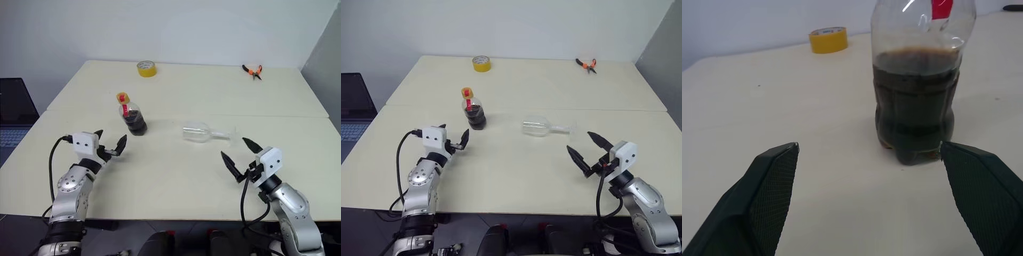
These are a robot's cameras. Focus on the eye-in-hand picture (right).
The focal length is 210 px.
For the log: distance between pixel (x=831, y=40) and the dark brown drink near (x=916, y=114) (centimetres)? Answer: 35.1cm.
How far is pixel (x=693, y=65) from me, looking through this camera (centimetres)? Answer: 50.5cm.
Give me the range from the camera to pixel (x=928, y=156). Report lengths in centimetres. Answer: 17.5cm.
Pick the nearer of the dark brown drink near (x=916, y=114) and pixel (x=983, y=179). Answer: Pixel (x=983, y=179).
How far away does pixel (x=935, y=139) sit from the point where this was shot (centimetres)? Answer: 16.1cm.
